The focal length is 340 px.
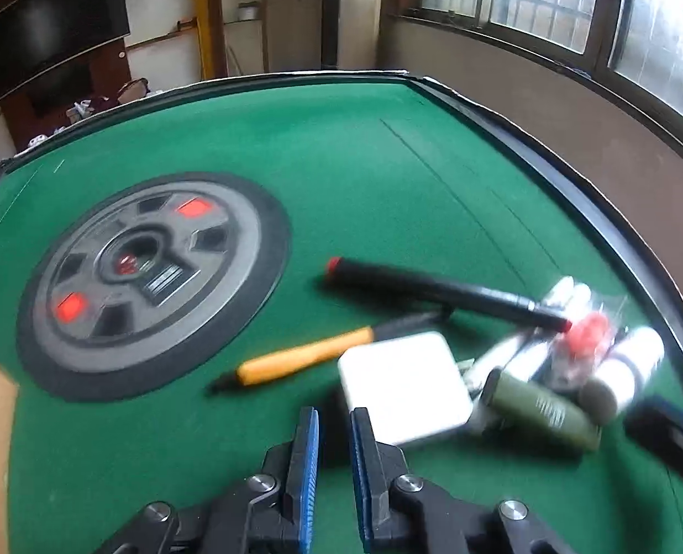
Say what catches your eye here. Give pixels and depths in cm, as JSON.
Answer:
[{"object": "green felt table", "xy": [346, 168], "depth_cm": 30.3}, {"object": "white square block", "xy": [403, 385], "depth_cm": 13.3}]

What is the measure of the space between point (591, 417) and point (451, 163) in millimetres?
273

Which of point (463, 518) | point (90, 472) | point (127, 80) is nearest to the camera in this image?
point (463, 518)

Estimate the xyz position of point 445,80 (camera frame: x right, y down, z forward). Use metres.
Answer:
(0.503, -0.976, 1.405)

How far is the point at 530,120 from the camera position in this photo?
3.327ft

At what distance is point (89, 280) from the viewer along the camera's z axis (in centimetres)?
19.9

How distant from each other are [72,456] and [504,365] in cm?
23.1

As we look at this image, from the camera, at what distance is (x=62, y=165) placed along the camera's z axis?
356mm

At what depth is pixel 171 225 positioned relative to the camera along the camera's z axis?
238mm

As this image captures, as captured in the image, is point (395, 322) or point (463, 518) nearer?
point (463, 518)

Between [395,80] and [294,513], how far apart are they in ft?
2.135

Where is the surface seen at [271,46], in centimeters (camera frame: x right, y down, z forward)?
(-41.8, -148.9, 176.8)

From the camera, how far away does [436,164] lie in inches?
12.66

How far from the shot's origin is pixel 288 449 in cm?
8.8

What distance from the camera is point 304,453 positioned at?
0.275 ft

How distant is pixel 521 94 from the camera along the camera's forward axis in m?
1.014

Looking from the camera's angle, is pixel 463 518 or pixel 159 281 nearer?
pixel 463 518

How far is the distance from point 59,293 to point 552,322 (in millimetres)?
328
